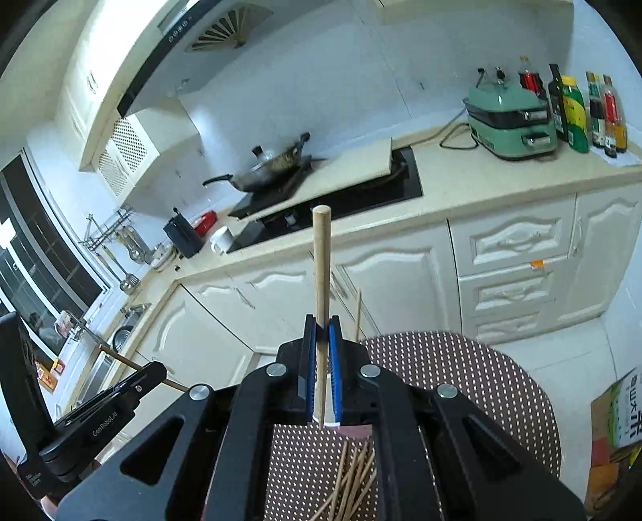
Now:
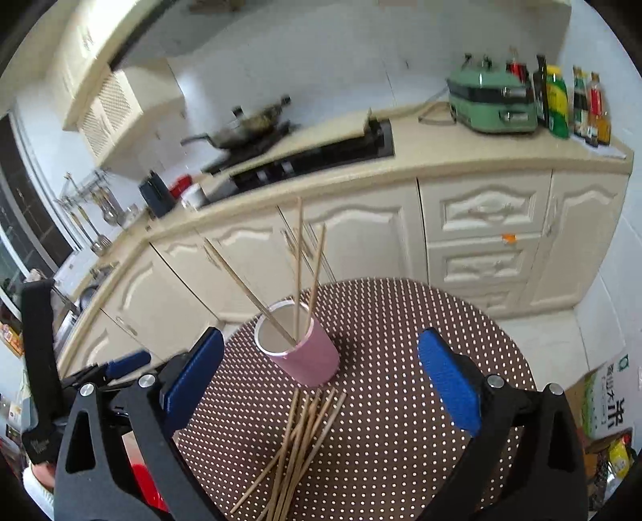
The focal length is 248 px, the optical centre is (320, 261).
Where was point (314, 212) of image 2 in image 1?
[347, 256]
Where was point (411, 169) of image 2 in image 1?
[440, 211]
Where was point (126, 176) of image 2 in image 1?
[148, 214]
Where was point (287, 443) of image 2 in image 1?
[338, 488]
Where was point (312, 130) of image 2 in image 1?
[336, 166]
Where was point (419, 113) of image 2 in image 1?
[440, 137]
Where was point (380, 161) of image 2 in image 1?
[409, 203]
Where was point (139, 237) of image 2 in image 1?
[169, 278]
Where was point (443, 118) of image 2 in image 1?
[465, 145]
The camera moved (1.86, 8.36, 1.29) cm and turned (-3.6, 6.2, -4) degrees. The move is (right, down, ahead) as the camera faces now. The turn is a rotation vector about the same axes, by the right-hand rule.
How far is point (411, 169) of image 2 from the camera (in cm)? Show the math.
Same point in image 1: (440, 211)
Lens distortion: too large to triangulate
Depth ~ 52.4 cm
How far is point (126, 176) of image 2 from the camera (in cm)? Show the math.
Same point in image 1: (148, 214)
Lens distortion: too large to triangulate
Depth ~ 126.3 cm
